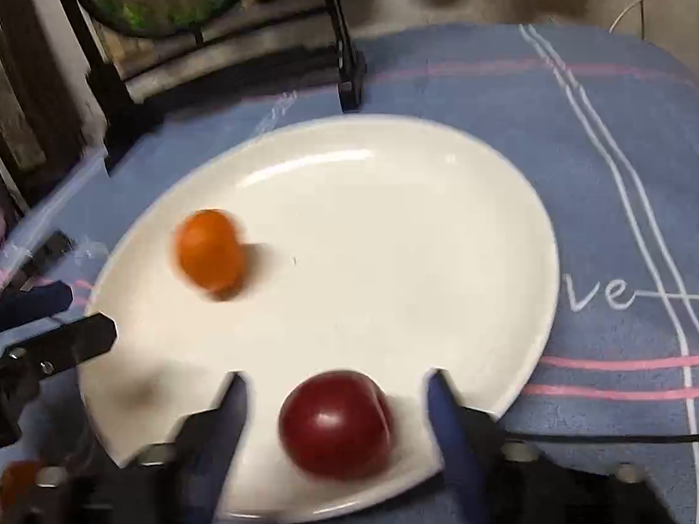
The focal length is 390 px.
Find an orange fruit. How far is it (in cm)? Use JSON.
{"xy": [209, 249], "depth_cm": 19.1}
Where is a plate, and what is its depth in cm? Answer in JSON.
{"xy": [408, 173], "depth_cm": 23.0}
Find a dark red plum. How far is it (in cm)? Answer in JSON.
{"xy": [335, 424], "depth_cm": 9.8}
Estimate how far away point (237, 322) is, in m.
0.201
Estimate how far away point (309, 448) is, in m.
0.100
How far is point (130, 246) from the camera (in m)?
0.235
